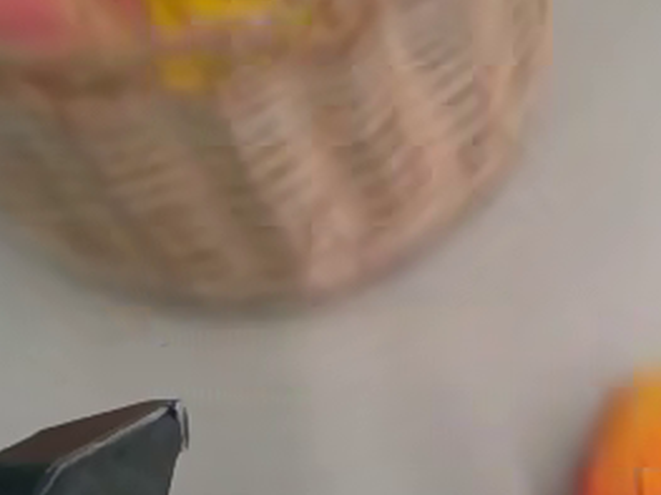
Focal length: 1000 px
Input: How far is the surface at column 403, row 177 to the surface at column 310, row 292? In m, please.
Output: approximately 0.047 m
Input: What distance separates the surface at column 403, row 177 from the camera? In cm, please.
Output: approximately 27.5 cm
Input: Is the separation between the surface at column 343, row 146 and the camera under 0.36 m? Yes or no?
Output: yes
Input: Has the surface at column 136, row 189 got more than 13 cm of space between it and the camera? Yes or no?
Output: yes
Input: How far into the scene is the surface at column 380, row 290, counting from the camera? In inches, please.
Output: approximately 11.9 in
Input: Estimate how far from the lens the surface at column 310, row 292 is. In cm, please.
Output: approximately 29.8 cm
